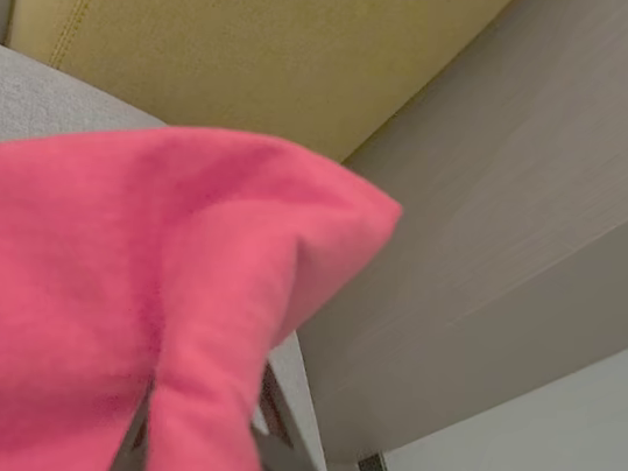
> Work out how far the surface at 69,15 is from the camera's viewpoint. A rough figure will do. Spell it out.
forty centimetres
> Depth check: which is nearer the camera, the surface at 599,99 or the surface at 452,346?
the surface at 599,99
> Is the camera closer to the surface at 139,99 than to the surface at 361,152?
yes
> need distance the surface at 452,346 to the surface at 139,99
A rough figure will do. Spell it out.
thirty-two centimetres
